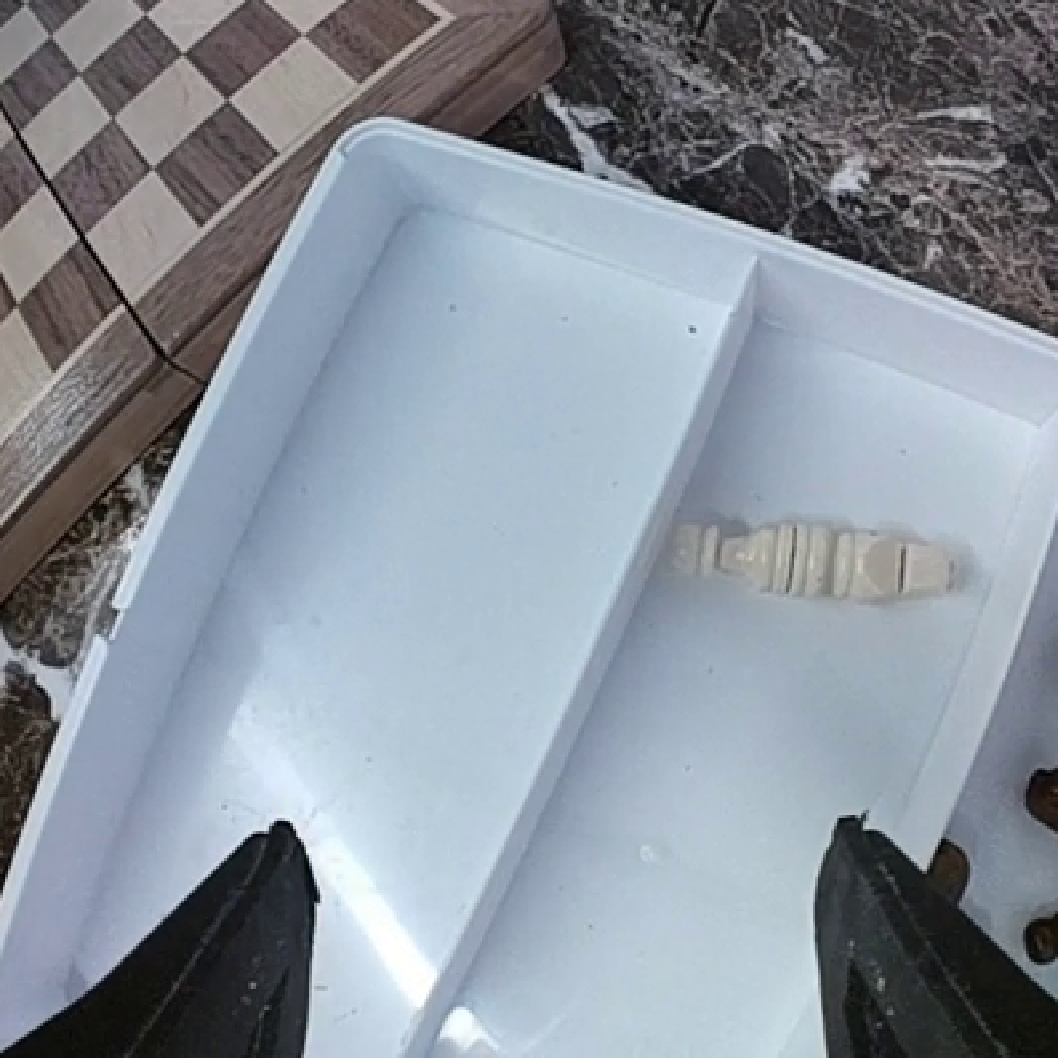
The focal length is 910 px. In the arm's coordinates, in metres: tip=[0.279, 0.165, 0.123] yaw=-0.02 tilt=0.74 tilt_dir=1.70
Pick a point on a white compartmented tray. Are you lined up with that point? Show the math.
White compartmented tray: pixel (566, 766)
Going straight down, the gripper lands at: (630, 782)
Offset right in the picture: about -0.015 m
Offset up in the picture: about 0.004 m
Picture right, in the arm's axes = (cos(yaw), sin(yaw)) = (cos(-0.02), sin(-0.02)) = (1.000, -0.020)
Picture up, in the arm's axes = (-sin(yaw), cos(yaw)) = (0.020, 1.000)
Move = offset right * picture right + offset up * picture up = -0.015 * (1.000, -0.020) + 0.004 * (0.020, 1.000) = (-0.015, 0.004) m
Target = tip + move = (0.279, 0.165) + (-0.015, 0.004) = (0.264, 0.169) m
Length of the move = sqrt((-0.015)^2 + 0.004^2) = 0.016 m
Lined up (within 0.02 m)? 0.016 < 0.02, so yes
